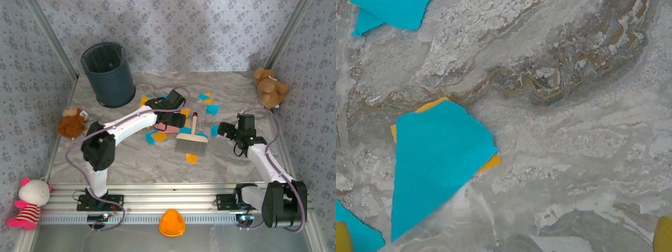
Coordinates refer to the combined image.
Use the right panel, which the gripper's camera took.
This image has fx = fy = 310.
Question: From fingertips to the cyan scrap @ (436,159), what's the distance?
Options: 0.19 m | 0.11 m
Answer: 0.11 m

